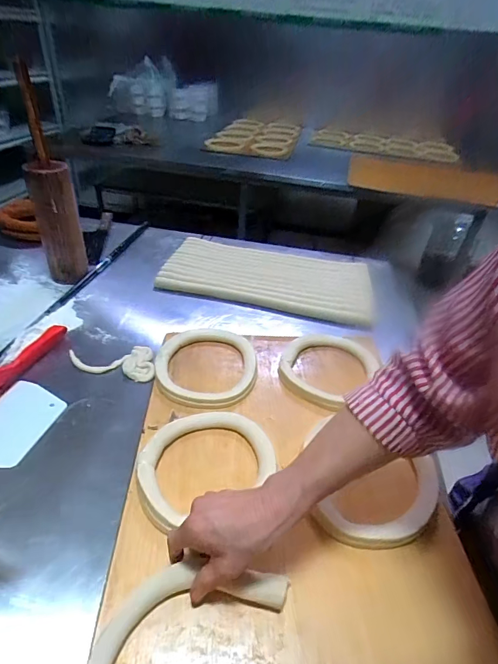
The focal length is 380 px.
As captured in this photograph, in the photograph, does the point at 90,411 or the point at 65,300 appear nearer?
the point at 90,411

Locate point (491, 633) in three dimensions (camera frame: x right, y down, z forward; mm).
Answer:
(243, 302, 379)

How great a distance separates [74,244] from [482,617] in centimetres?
94.9

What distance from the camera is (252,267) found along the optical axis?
0.956 metres

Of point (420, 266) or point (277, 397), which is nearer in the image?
point (277, 397)

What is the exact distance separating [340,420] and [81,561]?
326 millimetres

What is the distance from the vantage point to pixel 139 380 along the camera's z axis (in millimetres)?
629

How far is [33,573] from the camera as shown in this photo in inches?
15.91

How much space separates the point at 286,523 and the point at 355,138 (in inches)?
107.75

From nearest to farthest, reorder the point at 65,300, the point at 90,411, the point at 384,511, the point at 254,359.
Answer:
the point at 384,511 < the point at 90,411 < the point at 254,359 < the point at 65,300

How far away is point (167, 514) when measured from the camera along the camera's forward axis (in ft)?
1.432

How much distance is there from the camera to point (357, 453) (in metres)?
0.361

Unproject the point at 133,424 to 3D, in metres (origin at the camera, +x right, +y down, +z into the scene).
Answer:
(-0.173, 0.138, 0.567)

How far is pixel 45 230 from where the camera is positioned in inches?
32.51

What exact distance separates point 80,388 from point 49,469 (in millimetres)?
140

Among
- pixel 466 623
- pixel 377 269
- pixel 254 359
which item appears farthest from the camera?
pixel 377 269

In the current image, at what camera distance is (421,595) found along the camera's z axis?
40.5cm

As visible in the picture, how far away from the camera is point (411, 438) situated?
1.167 feet

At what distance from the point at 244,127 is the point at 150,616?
2488 millimetres

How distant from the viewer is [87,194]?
237.9 centimetres

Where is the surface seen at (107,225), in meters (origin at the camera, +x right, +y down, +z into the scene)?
(-0.412, -0.309, 1.101)

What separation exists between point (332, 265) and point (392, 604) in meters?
0.762

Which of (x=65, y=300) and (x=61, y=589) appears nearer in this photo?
(x=61, y=589)
